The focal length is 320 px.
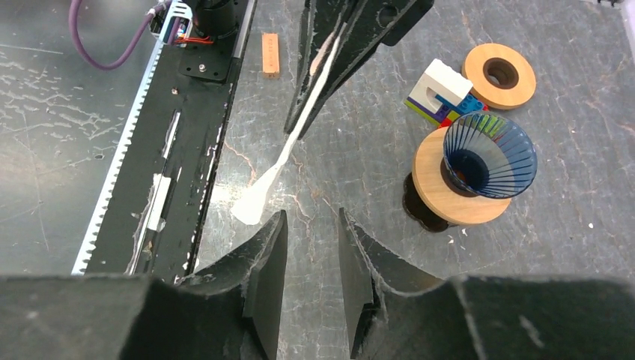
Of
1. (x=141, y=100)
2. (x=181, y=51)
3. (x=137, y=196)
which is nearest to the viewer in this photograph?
(x=137, y=196)

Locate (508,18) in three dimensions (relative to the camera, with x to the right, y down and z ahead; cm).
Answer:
(36.0, -30.4, 59.9)

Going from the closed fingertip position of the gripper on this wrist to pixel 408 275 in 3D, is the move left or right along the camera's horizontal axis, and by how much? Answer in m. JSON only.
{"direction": "right", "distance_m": 0.024}

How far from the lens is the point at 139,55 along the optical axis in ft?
1.572

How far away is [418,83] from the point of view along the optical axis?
457 mm

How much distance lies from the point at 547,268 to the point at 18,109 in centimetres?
75.2

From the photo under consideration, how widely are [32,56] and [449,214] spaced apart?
59.7 cm

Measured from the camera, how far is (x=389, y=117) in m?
0.496

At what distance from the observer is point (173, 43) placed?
0.492m

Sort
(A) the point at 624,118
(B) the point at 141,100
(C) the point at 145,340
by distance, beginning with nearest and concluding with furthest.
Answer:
1. (C) the point at 145,340
2. (B) the point at 141,100
3. (A) the point at 624,118

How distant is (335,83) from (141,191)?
0.346 metres

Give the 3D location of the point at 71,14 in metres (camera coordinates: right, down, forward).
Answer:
(-0.258, -0.176, 0.339)

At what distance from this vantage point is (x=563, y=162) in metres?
0.507

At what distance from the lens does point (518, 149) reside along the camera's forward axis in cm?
34.0

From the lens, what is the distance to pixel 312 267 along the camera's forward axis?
41.0 cm

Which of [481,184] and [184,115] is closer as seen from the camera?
[481,184]

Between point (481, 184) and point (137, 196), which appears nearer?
point (481, 184)

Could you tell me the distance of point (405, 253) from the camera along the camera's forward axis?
16.95 inches

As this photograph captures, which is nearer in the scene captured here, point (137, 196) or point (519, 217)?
point (137, 196)

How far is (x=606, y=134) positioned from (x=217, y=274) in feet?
2.268

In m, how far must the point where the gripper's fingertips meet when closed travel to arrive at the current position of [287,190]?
0.292

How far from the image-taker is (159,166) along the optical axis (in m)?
0.426

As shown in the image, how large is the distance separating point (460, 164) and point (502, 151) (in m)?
0.047

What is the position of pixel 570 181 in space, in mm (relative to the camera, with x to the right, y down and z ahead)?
(394, 1, 497)

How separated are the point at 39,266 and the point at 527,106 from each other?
28.65 inches

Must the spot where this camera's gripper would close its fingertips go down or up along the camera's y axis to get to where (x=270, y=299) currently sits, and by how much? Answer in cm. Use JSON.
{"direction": "down", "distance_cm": 1.7}

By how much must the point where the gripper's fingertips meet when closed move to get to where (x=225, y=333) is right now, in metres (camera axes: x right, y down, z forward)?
(-0.014, 0.009, -0.095)
